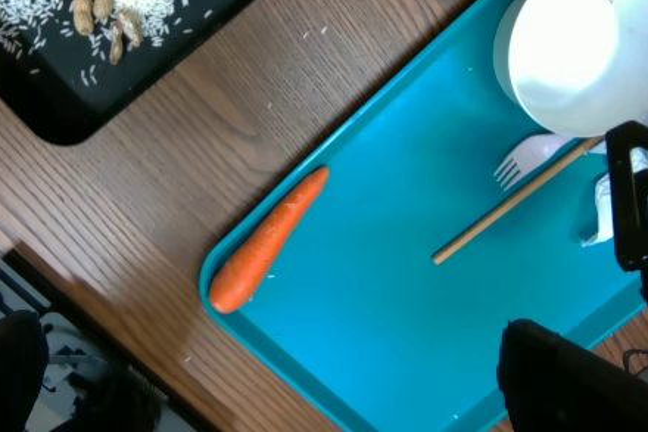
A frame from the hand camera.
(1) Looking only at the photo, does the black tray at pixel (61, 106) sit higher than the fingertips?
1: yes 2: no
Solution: 1
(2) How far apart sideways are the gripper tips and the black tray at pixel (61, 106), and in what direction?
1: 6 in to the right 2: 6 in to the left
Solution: 2
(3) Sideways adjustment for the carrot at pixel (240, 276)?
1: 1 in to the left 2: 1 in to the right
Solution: 1
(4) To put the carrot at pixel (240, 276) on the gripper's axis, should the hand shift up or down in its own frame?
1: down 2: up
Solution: 1
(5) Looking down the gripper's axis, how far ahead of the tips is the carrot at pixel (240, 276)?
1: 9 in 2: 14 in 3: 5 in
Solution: 1
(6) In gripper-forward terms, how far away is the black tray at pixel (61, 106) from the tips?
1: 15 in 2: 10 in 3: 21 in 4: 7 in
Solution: 2
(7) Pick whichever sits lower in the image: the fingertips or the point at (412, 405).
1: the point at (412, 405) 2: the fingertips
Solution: 1
